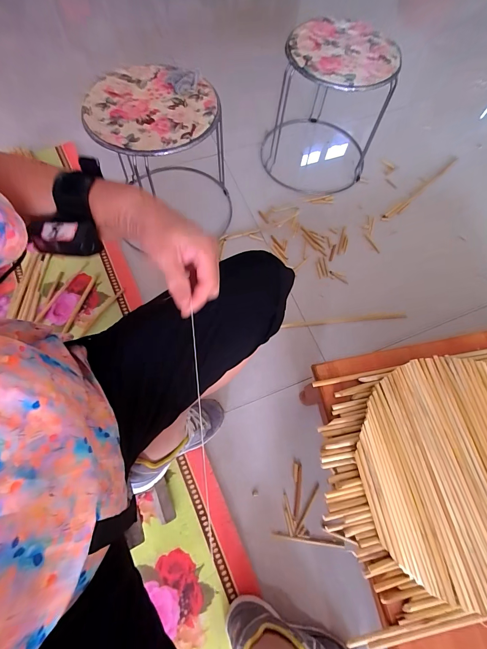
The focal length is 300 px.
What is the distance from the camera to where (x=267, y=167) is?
1.019 meters

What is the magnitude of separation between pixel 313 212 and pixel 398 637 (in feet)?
3.288

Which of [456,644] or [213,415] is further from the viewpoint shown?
[213,415]

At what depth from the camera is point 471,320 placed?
0.835 meters

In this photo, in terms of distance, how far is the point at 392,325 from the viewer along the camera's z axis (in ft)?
2.686

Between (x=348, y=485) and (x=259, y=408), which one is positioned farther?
(x=259, y=408)

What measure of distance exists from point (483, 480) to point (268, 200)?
868 mm

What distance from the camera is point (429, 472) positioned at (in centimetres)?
45.8

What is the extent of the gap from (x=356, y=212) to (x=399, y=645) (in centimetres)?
99.8

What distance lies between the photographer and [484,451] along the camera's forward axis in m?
0.468

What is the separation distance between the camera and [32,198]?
0.333 metres

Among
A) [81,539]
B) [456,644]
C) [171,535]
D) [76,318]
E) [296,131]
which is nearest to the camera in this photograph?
[81,539]

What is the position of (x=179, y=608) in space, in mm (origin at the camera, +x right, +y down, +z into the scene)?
(-125, 551, 583)

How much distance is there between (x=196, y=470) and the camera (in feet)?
2.150

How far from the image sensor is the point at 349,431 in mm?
487

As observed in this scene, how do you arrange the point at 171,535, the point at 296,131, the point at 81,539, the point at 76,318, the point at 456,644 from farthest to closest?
the point at 296,131
the point at 76,318
the point at 171,535
the point at 456,644
the point at 81,539

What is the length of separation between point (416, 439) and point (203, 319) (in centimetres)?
38.5

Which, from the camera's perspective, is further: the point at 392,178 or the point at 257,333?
the point at 392,178

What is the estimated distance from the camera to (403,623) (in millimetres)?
403

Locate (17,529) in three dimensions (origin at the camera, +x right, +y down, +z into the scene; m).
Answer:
(-0.166, 0.150, 0.220)

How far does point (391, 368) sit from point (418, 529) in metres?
0.236

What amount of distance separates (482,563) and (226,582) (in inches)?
17.43

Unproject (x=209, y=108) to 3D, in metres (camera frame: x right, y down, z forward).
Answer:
(-0.073, -0.462, 0.643)
